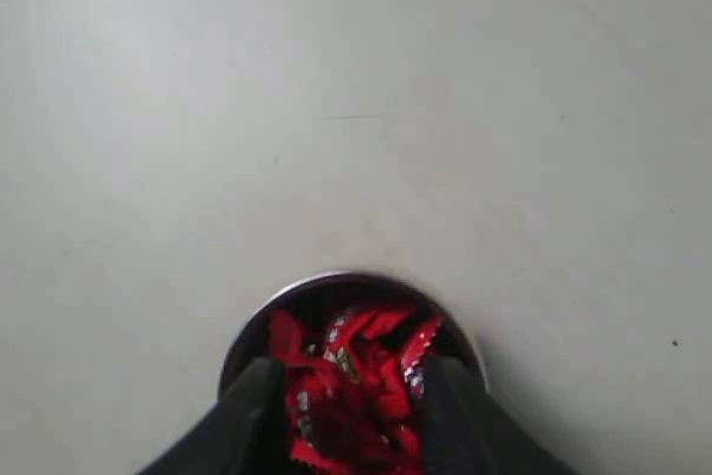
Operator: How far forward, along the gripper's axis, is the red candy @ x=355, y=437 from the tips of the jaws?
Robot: The red candy @ x=355, y=437: 2.4 centimetres.
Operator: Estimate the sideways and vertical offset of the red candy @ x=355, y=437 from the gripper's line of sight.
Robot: Needs 0.0 centimetres right and 2.9 centimetres down to point at the red candy @ x=355, y=437.
